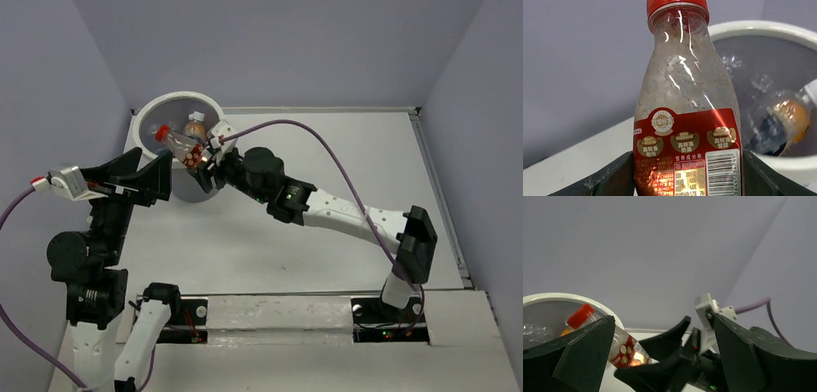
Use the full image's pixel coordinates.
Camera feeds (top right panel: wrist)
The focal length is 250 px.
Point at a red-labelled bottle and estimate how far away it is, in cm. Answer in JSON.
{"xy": [684, 98], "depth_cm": 13.9}
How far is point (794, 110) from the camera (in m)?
0.360
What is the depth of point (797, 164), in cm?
22.5
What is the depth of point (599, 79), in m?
0.533
